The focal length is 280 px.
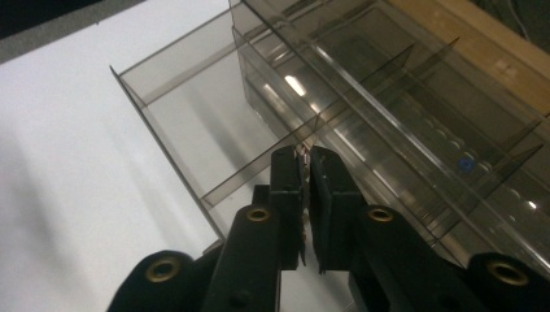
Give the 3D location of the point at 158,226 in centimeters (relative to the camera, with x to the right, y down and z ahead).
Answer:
(-8.2, 5.0, 20.1)

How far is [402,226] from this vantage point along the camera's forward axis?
0.068 meters

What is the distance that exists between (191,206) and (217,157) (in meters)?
0.041

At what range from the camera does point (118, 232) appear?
0.199m

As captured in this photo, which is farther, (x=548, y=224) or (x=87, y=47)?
(x=87, y=47)

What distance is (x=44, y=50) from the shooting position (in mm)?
266

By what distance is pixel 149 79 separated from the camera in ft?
0.484

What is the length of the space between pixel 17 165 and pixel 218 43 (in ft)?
0.636

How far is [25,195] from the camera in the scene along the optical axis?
21.0 cm

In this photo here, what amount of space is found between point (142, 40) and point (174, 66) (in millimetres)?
154

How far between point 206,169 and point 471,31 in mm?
207

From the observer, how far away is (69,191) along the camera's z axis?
21.1 centimetres

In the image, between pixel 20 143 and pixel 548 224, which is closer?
pixel 548 224

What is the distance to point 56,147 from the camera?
0.742 feet

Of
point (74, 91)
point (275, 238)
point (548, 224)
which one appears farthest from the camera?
point (74, 91)

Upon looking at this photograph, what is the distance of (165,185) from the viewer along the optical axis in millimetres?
213

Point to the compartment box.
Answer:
(415, 117)

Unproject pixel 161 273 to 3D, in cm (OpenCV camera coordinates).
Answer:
(-2.4, 2.5, 6.0)
